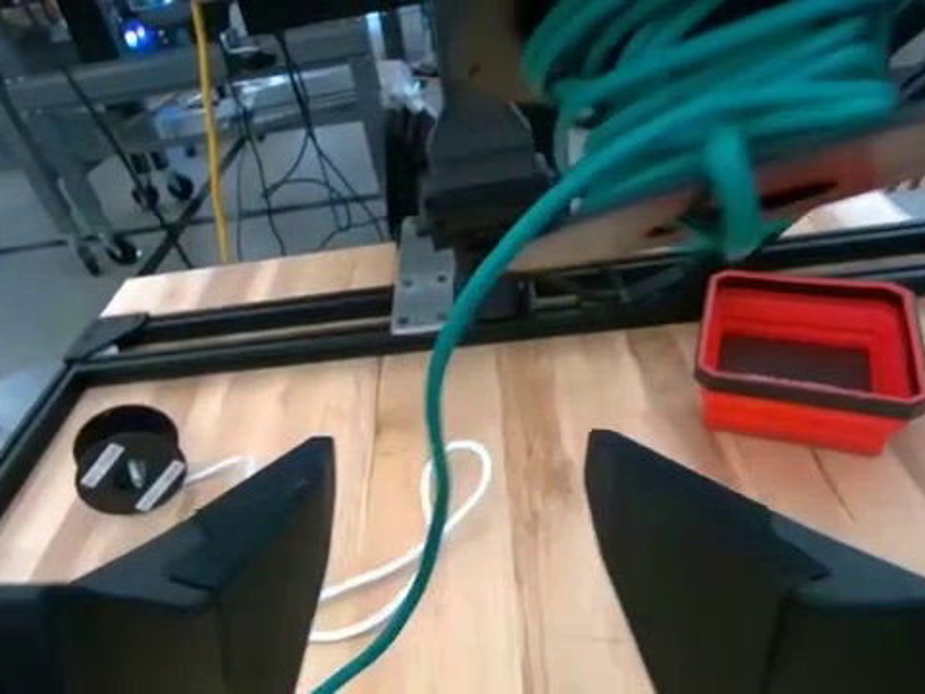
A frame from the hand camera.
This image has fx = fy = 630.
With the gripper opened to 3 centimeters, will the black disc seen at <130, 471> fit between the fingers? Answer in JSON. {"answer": false}
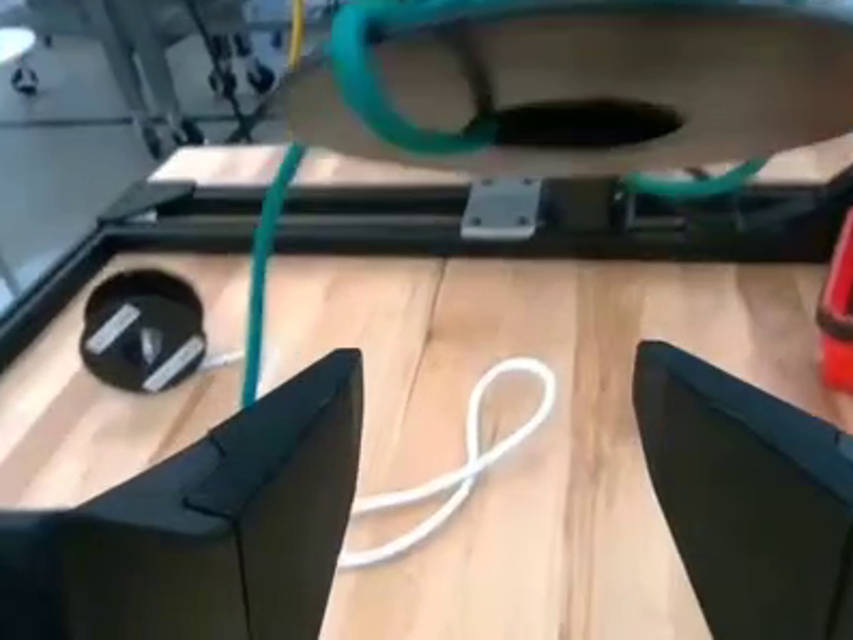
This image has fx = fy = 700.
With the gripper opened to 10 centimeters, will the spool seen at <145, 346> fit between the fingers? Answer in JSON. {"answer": true}
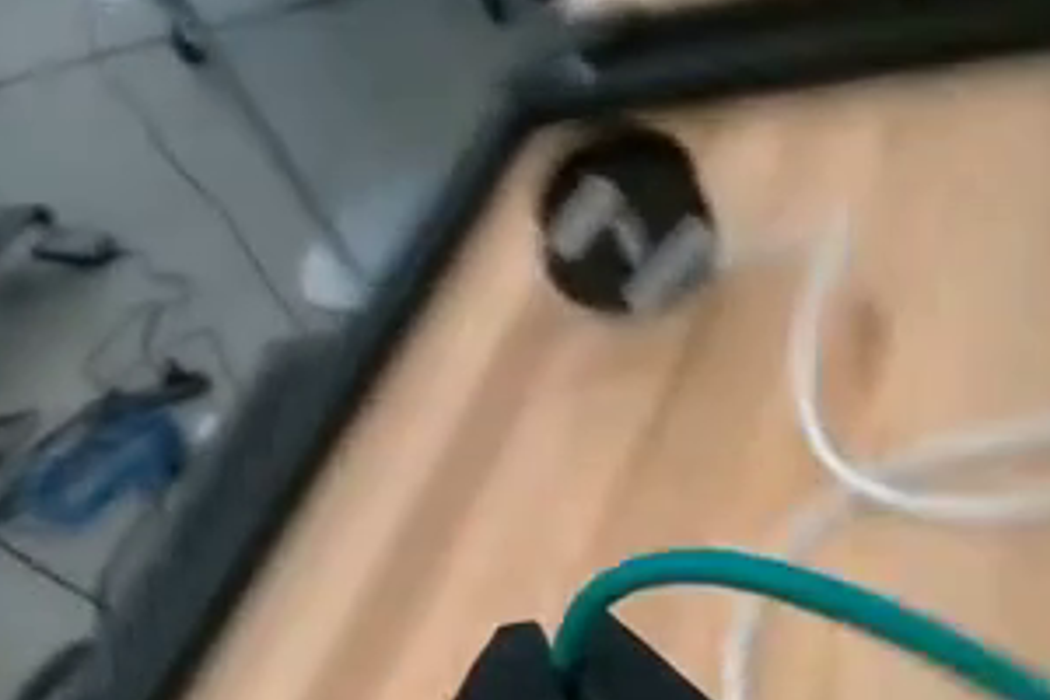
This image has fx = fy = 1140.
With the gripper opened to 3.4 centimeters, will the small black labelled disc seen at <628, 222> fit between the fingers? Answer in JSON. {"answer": false}
